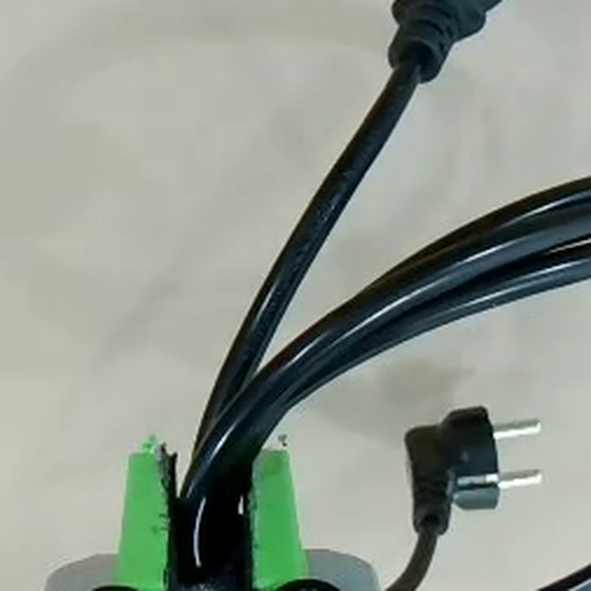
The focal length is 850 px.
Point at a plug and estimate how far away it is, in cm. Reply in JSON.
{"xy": [452, 454], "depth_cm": 28.5}
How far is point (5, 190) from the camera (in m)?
0.277
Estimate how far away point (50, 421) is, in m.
0.305
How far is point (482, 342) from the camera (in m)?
0.299
